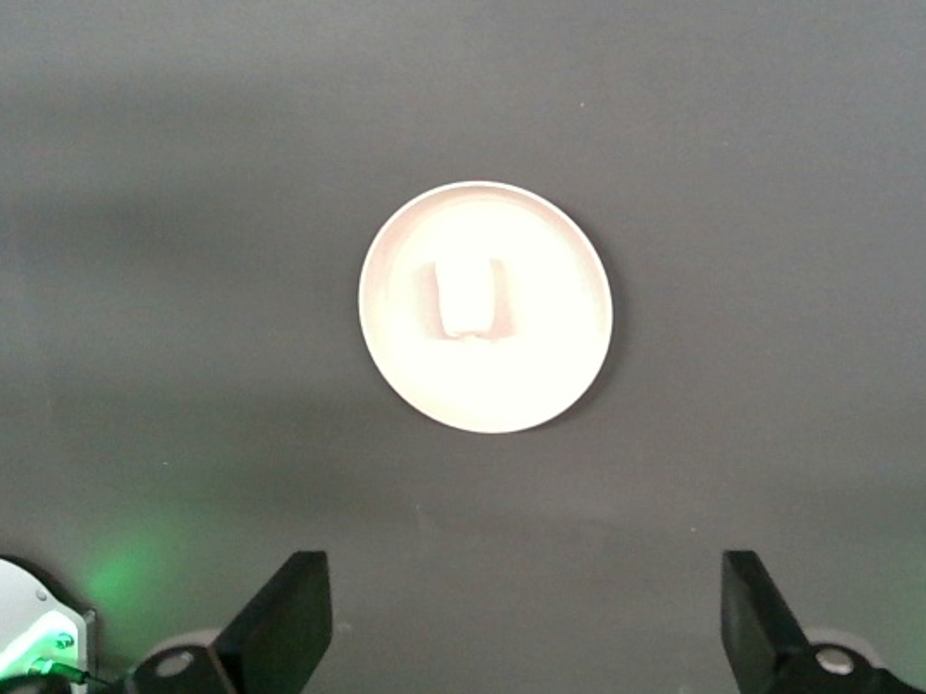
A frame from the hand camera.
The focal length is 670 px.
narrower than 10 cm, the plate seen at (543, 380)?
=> No
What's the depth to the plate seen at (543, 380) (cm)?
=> Estimated at 52.5 cm.
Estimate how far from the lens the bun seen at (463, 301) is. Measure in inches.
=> 19.3 in, roughly.
